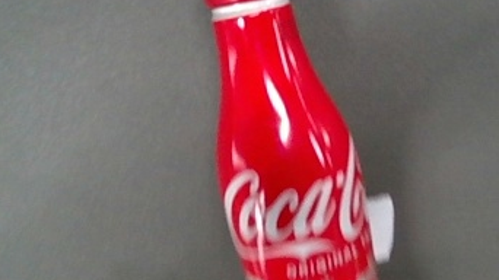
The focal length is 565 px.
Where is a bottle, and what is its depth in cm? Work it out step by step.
Location: (292, 205)
Edges: (226, 214), (361, 175)
Size in the image = sqrt((361 - 226)^2 + (214 - 175)^2) = 141 px
True size ≈ 4.7 cm
Distance = focal length * true size / size in the image = 565 * 4.7 / 141 = 18.8 cm
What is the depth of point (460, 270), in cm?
24.2
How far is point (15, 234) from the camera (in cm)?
23.3
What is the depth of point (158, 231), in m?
0.23
